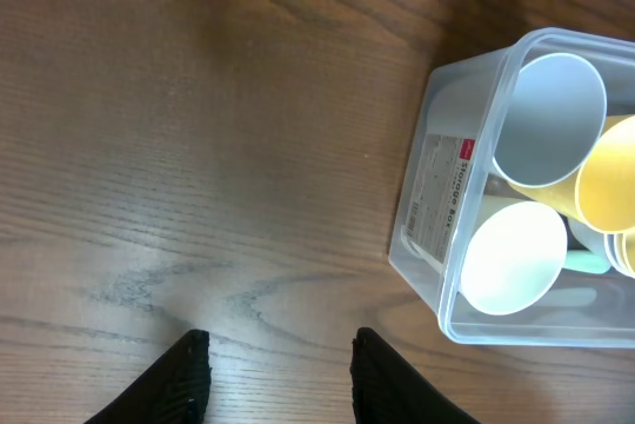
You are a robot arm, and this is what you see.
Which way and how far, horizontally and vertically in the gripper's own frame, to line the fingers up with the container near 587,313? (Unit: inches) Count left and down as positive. [-12.7, 7.5]
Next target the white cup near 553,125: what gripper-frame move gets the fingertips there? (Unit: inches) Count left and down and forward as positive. [-7.2, -0.6, 6.9]
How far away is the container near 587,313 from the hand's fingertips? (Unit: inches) 17.4
